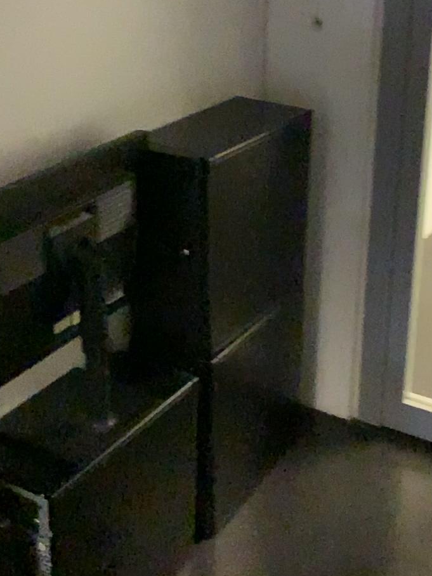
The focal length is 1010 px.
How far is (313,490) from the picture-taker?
256 cm

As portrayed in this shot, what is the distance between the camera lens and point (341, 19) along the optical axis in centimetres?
235

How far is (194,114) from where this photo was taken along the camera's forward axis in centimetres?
232

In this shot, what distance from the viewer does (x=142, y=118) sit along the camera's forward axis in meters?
2.14

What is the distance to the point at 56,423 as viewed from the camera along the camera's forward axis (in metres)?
1.97

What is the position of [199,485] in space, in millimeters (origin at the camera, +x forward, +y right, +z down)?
(2265, -34, 427)

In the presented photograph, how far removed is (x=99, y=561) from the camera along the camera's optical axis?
6.70ft

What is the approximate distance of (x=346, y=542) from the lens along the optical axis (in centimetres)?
238

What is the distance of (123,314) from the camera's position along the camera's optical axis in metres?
1.99

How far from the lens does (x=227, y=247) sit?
2289mm

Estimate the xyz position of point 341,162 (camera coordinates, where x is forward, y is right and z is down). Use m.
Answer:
(2.50, 0.31, -0.31)
